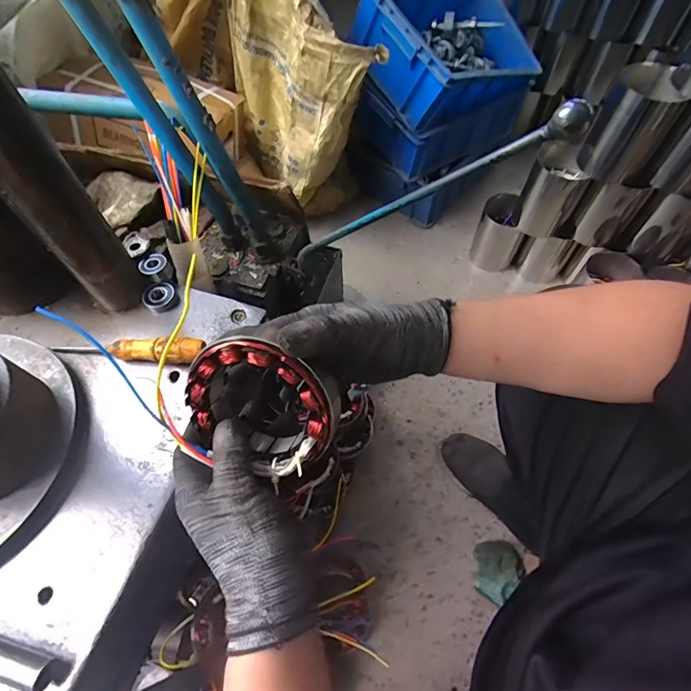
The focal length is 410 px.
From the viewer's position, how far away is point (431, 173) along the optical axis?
1180mm

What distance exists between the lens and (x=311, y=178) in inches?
40.56

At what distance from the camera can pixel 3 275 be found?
455 mm

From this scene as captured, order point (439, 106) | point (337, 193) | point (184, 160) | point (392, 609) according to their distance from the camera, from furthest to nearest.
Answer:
point (337, 193) > point (439, 106) > point (392, 609) > point (184, 160)

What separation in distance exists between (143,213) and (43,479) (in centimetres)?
46.2

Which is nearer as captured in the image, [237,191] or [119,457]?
[119,457]

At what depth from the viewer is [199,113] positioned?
0.466m

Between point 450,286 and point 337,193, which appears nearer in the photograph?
point 450,286

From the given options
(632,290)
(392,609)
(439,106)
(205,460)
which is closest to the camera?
(205,460)

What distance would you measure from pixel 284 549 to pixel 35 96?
2.126 feet

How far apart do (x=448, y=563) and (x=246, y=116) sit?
1.122m

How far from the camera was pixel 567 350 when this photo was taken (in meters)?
0.339

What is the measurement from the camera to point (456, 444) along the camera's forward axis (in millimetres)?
844

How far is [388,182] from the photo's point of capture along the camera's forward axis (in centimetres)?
117.7

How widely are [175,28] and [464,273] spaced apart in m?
0.935

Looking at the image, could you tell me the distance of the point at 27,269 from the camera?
1.577ft

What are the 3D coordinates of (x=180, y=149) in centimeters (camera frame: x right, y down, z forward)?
(-21.7, -25.7, 53.6)

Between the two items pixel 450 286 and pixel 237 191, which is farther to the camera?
pixel 450 286

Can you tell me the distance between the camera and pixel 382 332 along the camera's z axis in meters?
0.304

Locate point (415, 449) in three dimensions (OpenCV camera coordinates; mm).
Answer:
(152, 227, 885)

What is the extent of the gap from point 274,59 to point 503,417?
2.888 ft

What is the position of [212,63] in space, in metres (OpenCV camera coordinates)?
(-0.338, -0.718, 1.037)
